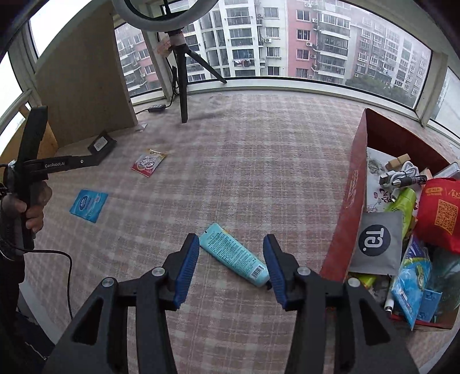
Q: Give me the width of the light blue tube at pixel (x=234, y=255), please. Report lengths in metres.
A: About 0.032 metres
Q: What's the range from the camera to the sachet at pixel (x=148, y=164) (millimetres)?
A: About 320 millimetres
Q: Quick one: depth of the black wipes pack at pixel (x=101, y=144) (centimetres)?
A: About 38.7 centimetres
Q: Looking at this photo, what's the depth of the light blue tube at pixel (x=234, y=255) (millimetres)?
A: About 200 millimetres
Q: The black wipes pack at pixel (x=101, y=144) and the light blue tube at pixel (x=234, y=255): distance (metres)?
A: About 0.460 metres
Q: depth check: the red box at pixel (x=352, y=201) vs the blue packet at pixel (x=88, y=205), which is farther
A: The blue packet
